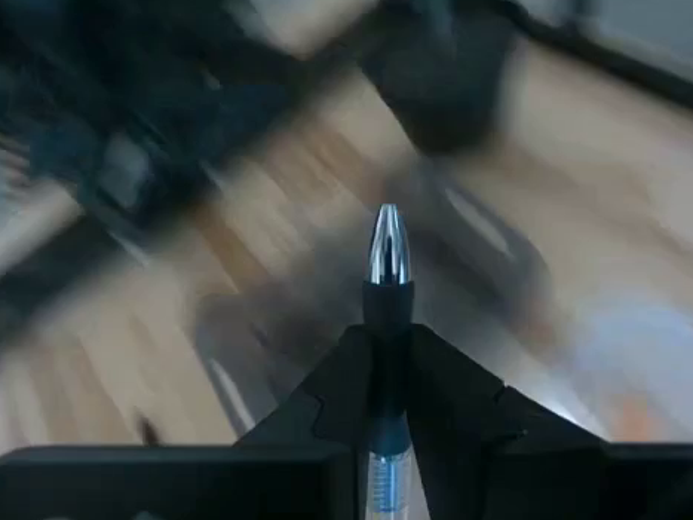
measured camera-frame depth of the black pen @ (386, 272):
0.102 m
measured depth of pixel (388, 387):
0.103 m
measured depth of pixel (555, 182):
0.385 m
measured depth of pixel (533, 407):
0.068 m
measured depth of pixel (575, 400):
0.302 m
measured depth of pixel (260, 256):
0.431 m
